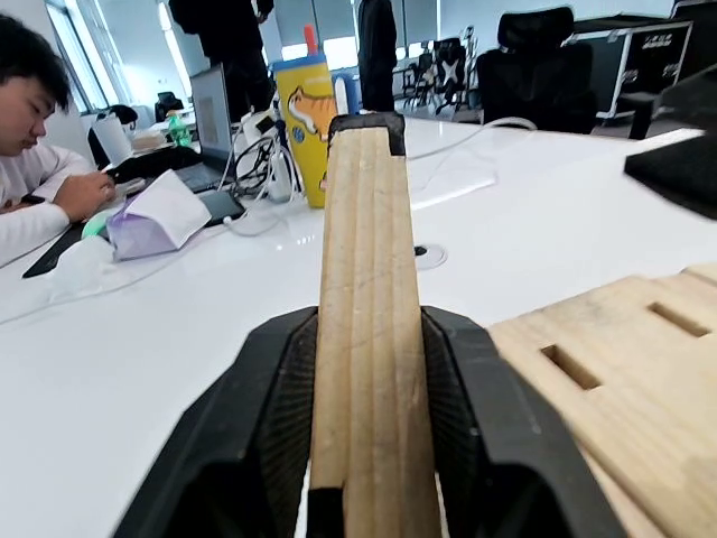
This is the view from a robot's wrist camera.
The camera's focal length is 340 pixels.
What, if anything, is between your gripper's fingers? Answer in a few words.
A long light-wood piece
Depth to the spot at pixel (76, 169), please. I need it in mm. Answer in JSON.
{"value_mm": 976}
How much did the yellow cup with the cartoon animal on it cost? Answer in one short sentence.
I can't tell what the cup cost from this photo.
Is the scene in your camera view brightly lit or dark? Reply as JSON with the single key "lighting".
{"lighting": "bright"}
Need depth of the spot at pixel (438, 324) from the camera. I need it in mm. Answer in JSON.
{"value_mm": 80}
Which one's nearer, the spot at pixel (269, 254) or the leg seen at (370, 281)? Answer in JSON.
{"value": "leg seen at (370, 281)"}
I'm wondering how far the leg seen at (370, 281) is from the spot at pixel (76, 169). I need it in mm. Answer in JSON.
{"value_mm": 1261}
